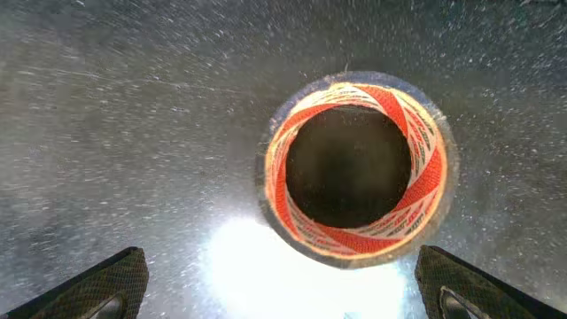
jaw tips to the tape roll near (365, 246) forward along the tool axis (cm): 3.3
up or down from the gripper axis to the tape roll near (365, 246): down
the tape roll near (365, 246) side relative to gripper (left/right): right
